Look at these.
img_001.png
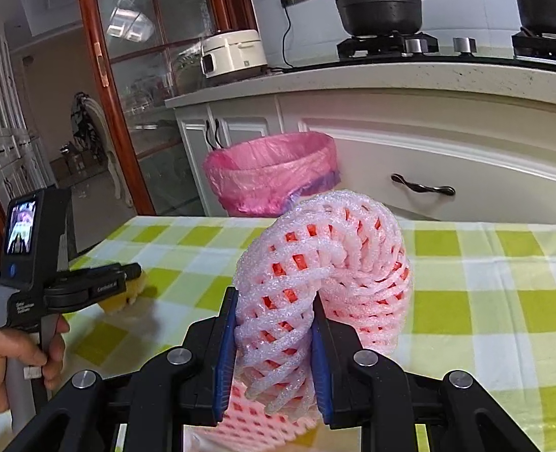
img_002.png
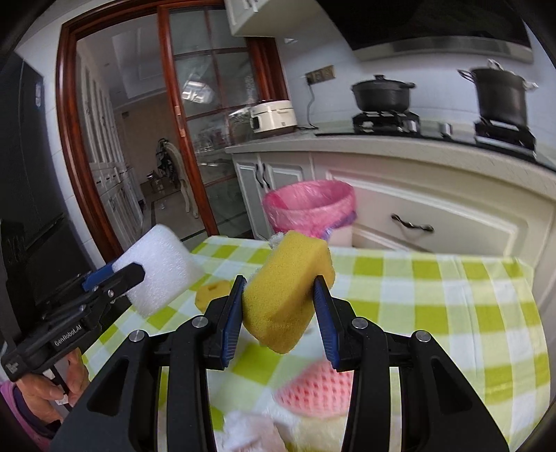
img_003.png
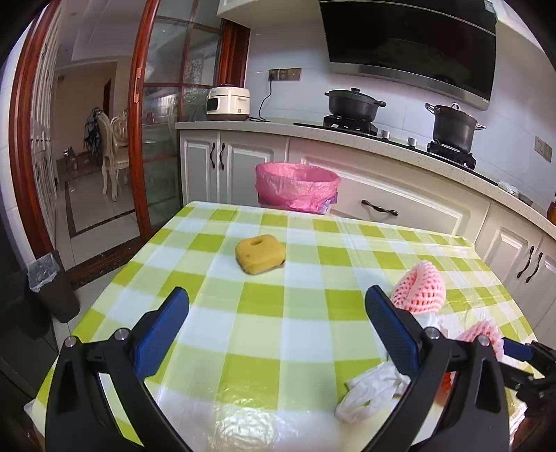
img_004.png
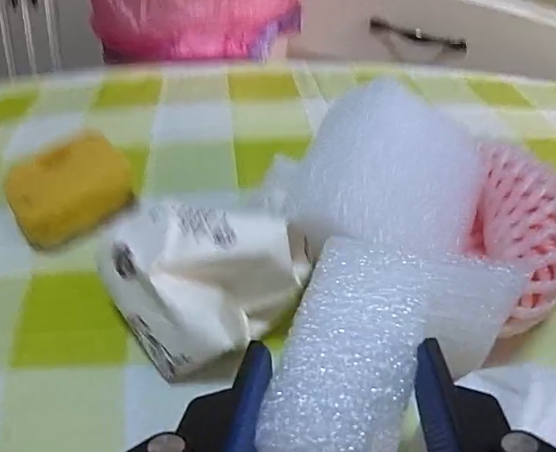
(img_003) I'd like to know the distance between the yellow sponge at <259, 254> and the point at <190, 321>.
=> Between the yellow sponge at <259, 254> and the point at <190, 321>, the distance is 13.6 cm.
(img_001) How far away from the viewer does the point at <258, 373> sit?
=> The z-distance from the camera to the point at <258, 373> is 10.6 cm.
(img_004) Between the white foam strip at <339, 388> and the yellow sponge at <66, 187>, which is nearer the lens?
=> Comparing the yellow sponge at <66, 187> with the white foam strip at <339, 388>, the nearer to the camera is the white foam strip.
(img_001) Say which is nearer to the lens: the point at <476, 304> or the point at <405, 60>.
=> In the comparison between the point at <476, 304> and the point at <405, 60>, the closer to the camera is the point at <476, 304>.
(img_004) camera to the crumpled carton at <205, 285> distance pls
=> The depth of the crumpled carton at <205, 285> is 17.5 cm.
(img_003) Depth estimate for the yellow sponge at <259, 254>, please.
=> The picture puts the yellow sponge at <259, 254> at a depth of 30.7 cm.
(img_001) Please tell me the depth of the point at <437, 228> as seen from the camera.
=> The distance between the camera and the point at <437, 228> comes out to 36.9 cm.
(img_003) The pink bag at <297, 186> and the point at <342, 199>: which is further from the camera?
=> Out of the pink bag at <297, 186> and the point at <342, 199>, the one further from the camera is the point at <342, 199>.
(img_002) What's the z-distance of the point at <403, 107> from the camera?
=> The picture puts the point at <403, 107> at a depth of 57.0 cm.
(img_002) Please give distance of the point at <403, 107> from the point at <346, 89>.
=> From the point at <403, 107> to the point at <346, 89> it is 58.2 cm.
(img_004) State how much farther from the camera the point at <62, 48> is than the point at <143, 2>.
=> The depth of the point at <62, 48> exceeds that of the point at <143, 2> by 42.8 cm.
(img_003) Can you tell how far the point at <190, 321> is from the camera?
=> The camera is separated from the point at <190, 321> by 22.1 cm.
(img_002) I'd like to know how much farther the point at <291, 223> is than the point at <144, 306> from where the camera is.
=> Measured from the camera, the point at <291, 223> sits behind the point at <144, 306> by 33.3 cm.
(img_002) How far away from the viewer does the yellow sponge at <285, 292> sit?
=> The camera depth at the yellow sponge at <285, 292> is 10.3 cm.
